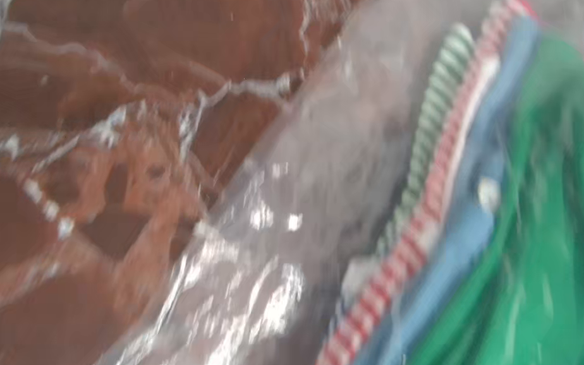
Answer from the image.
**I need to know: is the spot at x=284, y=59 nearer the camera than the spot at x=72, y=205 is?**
No.

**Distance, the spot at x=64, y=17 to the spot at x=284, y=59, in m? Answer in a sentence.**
distance from the spot at x=64, y=17 to the spot at x=284, y=59 is roughly 0.112 m

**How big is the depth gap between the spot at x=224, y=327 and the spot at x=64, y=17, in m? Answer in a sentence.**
The depth gap between the spot at x=64, y=17 and the farther spot at x=224, y=327 is 0.028 m.

